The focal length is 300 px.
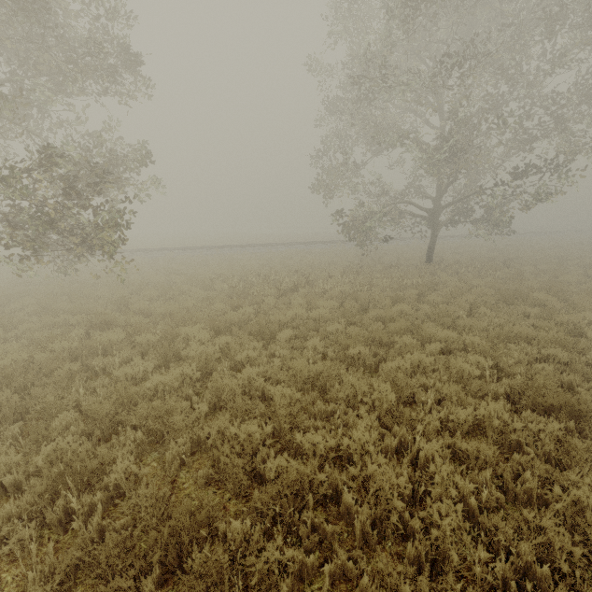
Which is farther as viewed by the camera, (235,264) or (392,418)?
(235,264)

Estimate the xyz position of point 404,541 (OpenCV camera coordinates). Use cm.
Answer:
(121, 273, 332)

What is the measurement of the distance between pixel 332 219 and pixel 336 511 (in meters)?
15.6

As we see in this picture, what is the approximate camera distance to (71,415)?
203 inches

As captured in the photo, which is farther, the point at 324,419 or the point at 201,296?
the point at 201,296

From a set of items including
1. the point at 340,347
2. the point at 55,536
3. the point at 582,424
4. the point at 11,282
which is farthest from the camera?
the point at 11,282

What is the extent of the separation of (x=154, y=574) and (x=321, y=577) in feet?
5.25

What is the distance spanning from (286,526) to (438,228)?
18.4 m

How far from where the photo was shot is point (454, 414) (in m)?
4.92

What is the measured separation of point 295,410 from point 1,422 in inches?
206

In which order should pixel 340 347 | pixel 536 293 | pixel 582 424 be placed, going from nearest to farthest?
1. pixel 582 424
2. pixel 340 347
3. pixel 536 293

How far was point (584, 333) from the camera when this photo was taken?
8.34 meters

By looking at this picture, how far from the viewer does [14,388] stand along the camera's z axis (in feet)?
19.1

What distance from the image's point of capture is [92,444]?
4516 millimetres

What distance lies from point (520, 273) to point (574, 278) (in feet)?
7.51

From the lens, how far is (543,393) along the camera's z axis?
17.1 ft

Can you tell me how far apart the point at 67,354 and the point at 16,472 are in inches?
150

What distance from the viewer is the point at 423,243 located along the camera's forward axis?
3356cm

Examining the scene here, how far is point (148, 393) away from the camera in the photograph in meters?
5.66

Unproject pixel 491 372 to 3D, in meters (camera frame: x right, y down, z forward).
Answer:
(4.36, 1.70, 6.67)

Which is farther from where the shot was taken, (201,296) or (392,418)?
(201,296)

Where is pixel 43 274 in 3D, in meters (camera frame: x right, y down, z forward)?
(-15.44, -1.29, 18.23)

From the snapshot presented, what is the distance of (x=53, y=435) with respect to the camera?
4211 millimetres
